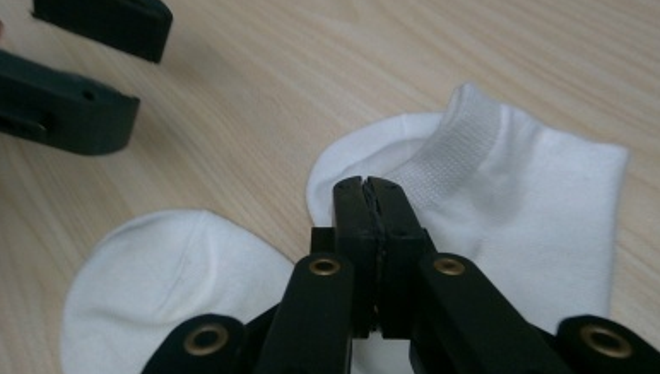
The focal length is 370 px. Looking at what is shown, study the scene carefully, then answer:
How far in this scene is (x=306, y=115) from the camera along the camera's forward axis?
0.515 feet

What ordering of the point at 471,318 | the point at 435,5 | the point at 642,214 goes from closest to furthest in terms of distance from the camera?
1. the point at 471,318
2. the point at 642,214
3. the point at 435,5

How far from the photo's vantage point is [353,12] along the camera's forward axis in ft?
0.597

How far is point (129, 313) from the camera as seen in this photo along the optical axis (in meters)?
0.127

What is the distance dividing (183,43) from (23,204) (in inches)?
3.93

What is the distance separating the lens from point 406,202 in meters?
0.087

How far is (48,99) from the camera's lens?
0.092 meters

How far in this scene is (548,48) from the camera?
6.33 inches

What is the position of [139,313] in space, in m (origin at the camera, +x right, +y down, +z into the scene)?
(-0.065, 0.043, 0.126)

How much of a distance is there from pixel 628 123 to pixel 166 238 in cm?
18.0

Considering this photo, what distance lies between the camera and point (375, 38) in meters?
0.173

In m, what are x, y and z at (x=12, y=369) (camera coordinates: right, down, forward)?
(-0.104, 0.060, 0.122)

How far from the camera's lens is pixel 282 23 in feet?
0.603

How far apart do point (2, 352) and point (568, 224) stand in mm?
194

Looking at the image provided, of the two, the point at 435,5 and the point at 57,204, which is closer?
the point at 57,204

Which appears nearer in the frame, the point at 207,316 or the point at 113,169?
the point at 207,316

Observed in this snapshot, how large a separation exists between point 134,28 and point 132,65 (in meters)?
0.059

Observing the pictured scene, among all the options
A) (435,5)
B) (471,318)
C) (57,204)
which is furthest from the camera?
(435,5)

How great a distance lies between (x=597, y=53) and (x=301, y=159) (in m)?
0.134

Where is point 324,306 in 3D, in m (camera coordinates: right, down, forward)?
(-0.001, 0.019, 0.060)

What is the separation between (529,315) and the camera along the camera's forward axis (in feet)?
0.345

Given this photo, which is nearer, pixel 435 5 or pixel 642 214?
pixel 642 214

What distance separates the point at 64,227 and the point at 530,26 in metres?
0.216
